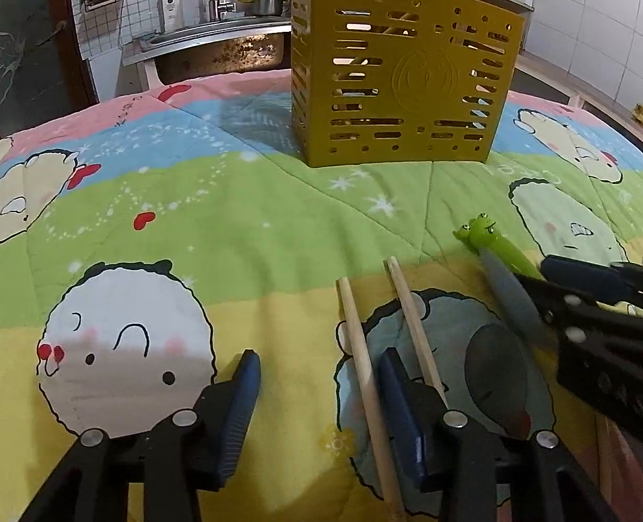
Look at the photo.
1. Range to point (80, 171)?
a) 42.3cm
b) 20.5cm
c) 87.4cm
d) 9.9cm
b
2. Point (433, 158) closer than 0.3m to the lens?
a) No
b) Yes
b
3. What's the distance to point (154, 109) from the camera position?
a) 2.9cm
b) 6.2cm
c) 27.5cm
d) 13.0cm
c
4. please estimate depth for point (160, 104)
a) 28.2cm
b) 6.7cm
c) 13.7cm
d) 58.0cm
a
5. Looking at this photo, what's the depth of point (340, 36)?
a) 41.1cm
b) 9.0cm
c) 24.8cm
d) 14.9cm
d
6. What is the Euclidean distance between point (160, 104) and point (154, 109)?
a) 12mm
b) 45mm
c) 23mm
a
